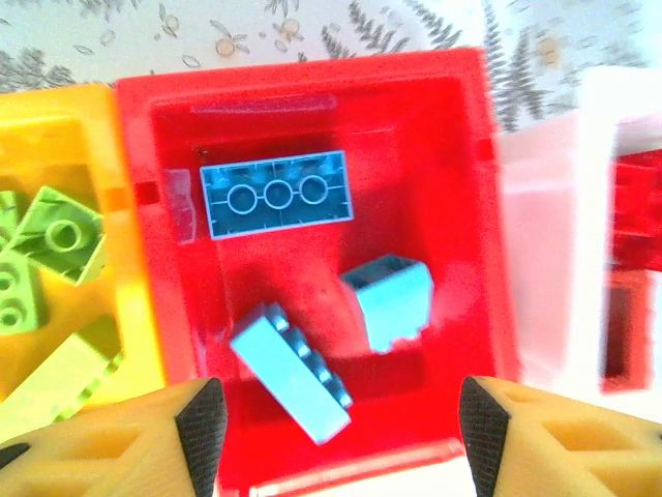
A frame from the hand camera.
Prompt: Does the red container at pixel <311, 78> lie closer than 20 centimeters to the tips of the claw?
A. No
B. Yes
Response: B

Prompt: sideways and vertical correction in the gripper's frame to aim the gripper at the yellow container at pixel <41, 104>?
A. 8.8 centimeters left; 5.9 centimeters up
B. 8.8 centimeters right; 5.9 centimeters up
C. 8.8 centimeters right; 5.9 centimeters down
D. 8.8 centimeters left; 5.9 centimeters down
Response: A

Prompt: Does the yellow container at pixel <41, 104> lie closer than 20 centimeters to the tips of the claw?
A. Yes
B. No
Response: A

